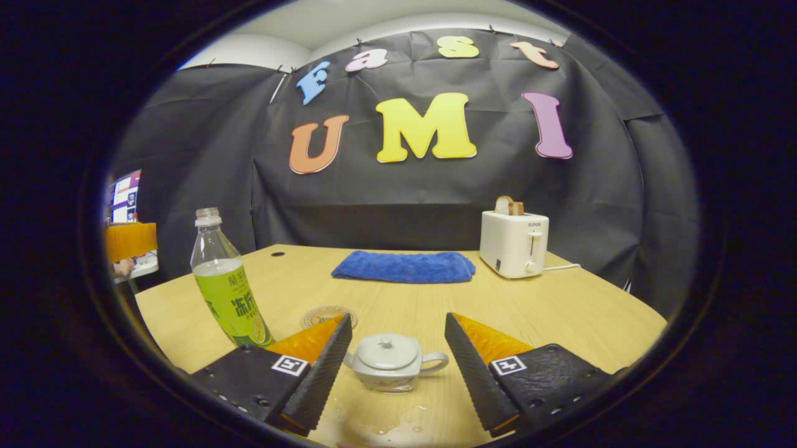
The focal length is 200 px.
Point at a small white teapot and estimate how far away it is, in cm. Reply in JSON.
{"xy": [386, 361], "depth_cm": 11.9}
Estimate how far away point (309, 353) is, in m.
0.080
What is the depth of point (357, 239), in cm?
76.0
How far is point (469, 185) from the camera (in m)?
0.619
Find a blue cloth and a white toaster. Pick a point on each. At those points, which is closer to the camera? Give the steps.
Blue cloth: at (421, 268), depth ≈ 48.9 cm
White toaster: at (513, 244), depth ≈ 39.9 cm
Depths: 39.9 < 48.9
Answer: white toaster
